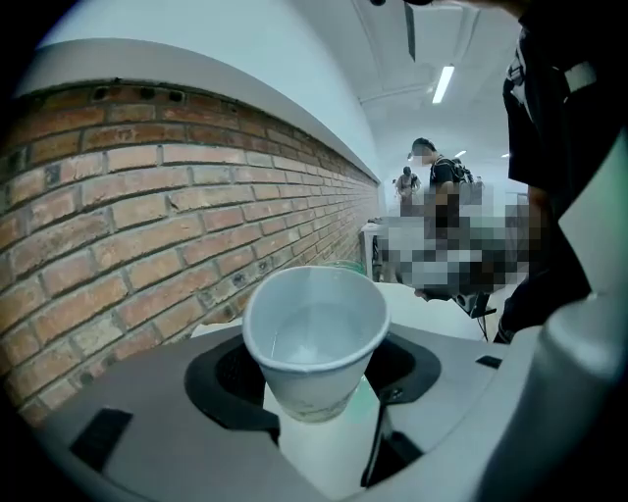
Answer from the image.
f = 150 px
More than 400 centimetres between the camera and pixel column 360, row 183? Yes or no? no
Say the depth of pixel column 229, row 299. 35 centimetres
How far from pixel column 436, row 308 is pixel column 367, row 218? 183 centimetres
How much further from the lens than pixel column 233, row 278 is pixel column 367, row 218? 162 centimetres
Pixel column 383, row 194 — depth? 350 centimetres
